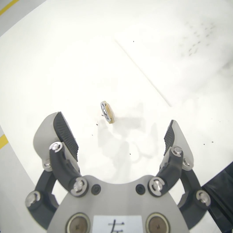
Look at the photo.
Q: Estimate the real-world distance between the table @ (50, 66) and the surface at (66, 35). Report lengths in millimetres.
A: 82 millimetres
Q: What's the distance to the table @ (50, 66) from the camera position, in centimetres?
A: 24.3 centimetres
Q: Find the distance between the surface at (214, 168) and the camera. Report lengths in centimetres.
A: 21.7 centimetres
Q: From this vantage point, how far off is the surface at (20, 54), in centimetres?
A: 24.9 centimetres
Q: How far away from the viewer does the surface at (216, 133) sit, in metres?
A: 0.217 metres
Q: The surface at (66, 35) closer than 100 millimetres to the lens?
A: nope
